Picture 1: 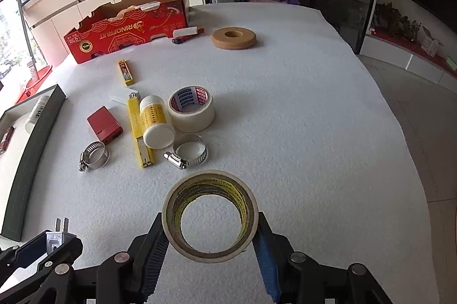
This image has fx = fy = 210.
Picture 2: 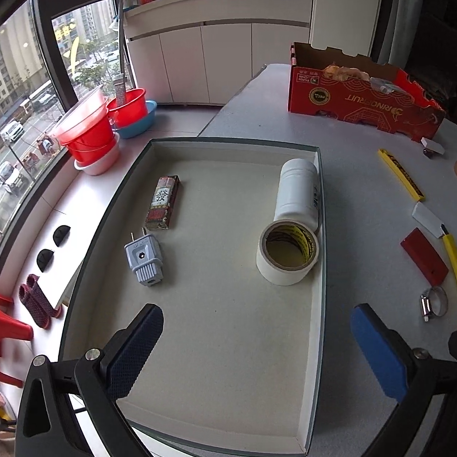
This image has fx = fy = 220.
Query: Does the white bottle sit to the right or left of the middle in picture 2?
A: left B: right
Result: B
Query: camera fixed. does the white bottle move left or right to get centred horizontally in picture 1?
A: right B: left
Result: A
